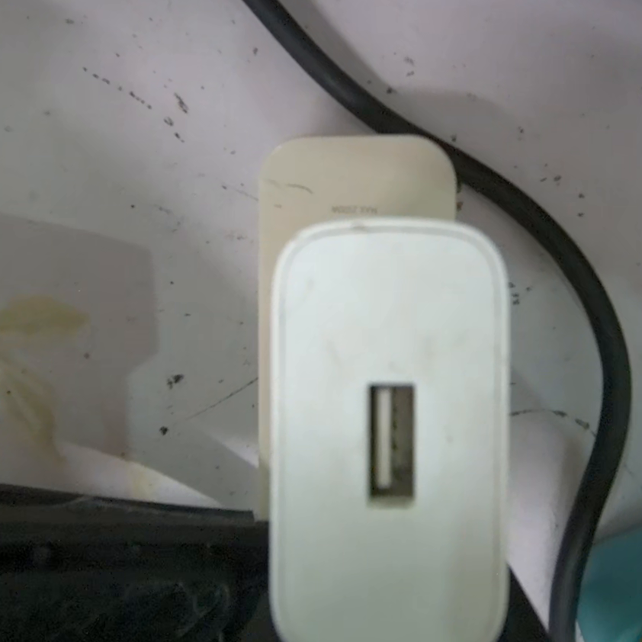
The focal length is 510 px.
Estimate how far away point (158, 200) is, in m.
0.145
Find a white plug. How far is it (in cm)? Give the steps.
Location: (390, 308)
Opposite edges: (271, 444), (507, 444)
Size in pixels = 507 - 271 = 236 px
Actual size ~ 2.6 cm
Depth = focal length * actual size / size in pixels = 510 * 2.6 / 236 = 5.6 cm
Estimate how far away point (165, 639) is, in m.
0.093
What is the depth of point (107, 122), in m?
0.145
